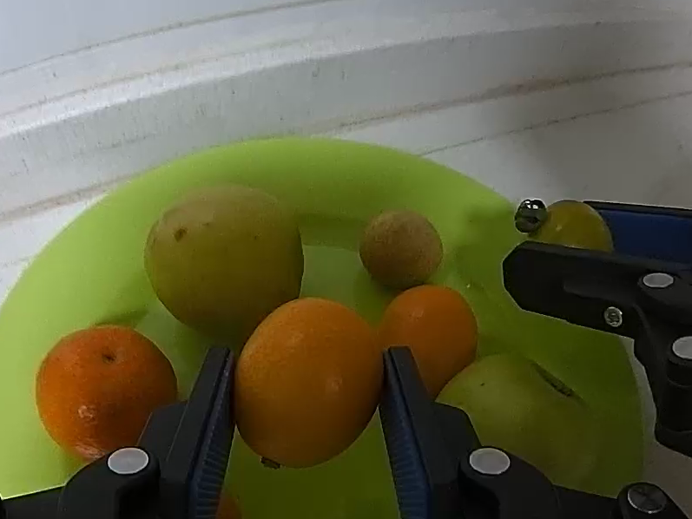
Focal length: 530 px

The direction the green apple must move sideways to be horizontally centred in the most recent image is left.
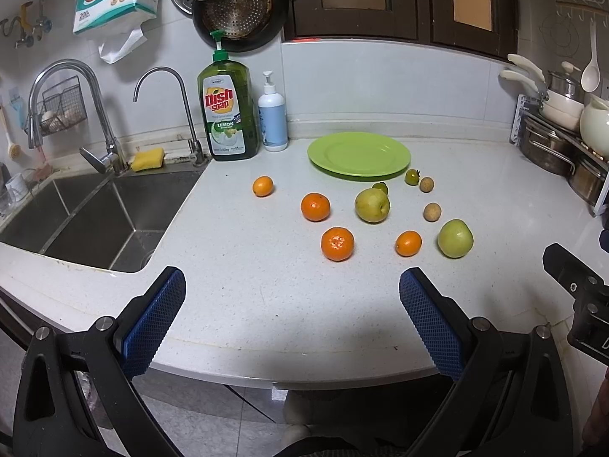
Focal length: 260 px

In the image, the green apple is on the right.
